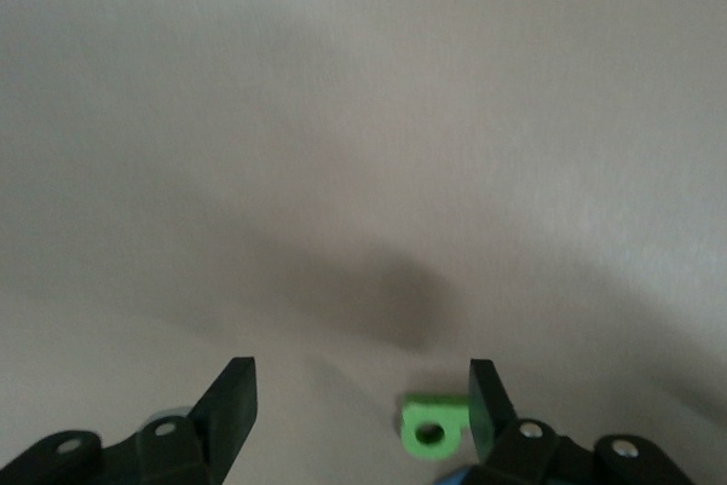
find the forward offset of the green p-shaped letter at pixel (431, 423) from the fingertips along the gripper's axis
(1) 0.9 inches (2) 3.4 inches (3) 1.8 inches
(1)
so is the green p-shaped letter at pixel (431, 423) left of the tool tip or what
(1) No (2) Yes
(1)
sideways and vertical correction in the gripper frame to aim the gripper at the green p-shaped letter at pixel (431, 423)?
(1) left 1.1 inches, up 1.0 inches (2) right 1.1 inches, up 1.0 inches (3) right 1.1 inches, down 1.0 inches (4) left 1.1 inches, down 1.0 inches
(3)
